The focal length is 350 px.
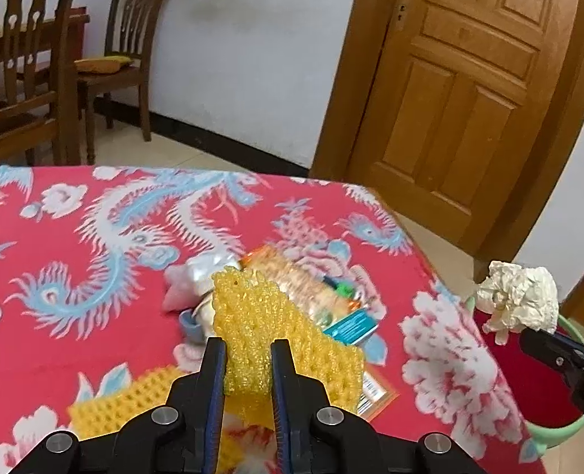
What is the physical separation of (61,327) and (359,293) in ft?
0.870

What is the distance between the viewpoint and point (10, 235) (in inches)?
10.57

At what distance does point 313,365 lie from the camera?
0.131 metres

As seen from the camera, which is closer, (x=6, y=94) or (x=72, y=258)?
(x=72, y=258)

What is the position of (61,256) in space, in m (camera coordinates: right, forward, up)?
(-0.211, 0.269, -0.016)

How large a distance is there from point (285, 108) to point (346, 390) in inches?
58.15

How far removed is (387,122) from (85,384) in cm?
160.5

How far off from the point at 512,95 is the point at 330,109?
811 millimetres

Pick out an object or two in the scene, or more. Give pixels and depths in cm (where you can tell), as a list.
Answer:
- yellow foam fruit net (259, 324)
- red flowered tablecloth (5, 324): 19.6 cm

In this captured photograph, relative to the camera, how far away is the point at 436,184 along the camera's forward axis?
60.80 inches

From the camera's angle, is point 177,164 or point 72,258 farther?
point 177,164

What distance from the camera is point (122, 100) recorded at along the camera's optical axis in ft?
5.870

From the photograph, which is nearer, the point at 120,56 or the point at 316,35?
the point at 316,35

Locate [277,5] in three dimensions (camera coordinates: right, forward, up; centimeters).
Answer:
(-3.2, 124.0, 98.0)

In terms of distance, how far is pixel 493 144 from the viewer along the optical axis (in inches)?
51.89

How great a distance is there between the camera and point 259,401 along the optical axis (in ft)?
0.363

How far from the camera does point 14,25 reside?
22.12 inches

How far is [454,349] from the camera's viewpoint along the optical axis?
0.974ft
